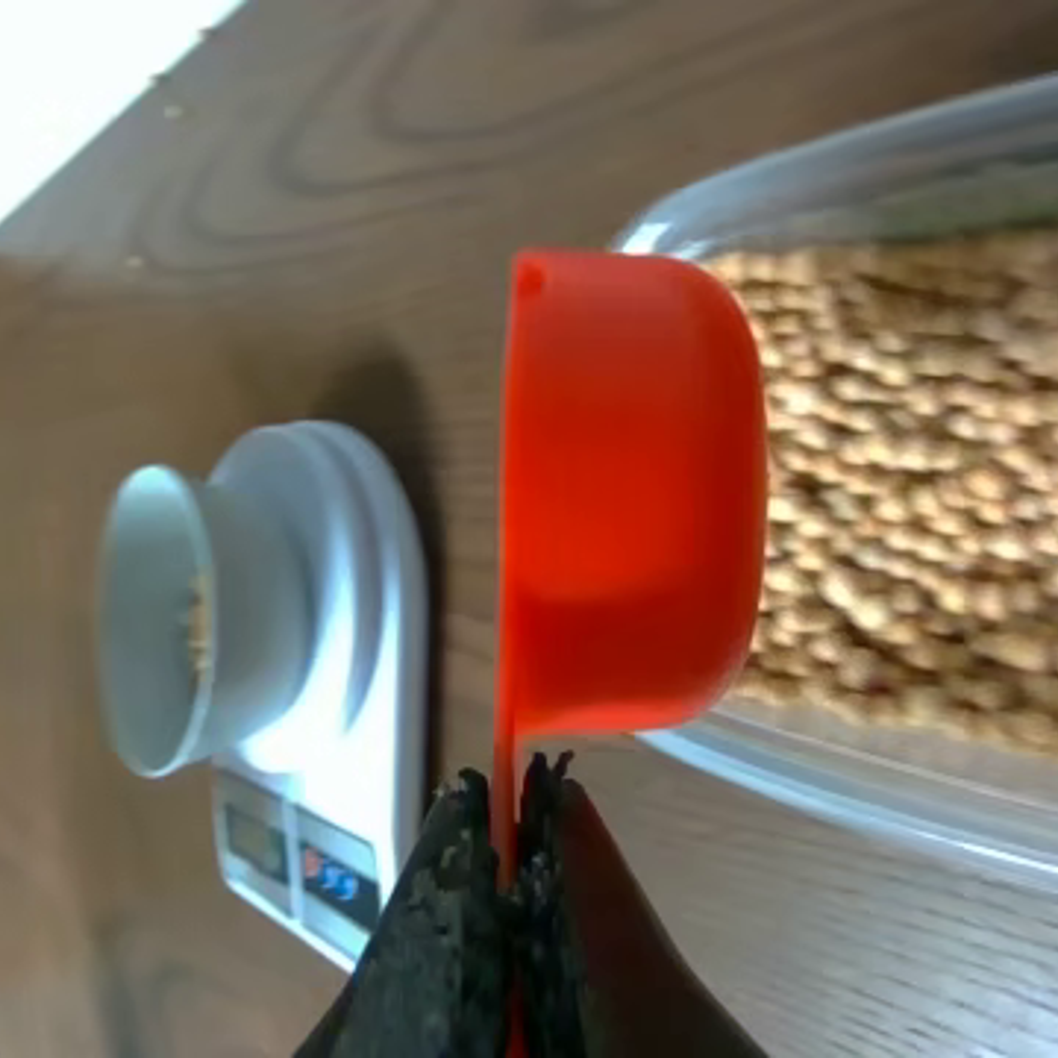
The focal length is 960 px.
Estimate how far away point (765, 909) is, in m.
0.253
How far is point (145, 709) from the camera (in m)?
0.400
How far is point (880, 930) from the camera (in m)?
0.229
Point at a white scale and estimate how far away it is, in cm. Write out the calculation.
Position in the image: (321, 789)
Edge pixels: (318, 424), (318, 950)
Apparent span = 950 − 424 = 526 px
Actual span ≈ 21.9 cm
Depth = focal length × actual span ÷ apparent span = 960 × 21.9 ÷ 526 = 40.0 cm
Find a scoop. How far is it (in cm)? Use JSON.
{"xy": [633, 436], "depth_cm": 9.2}
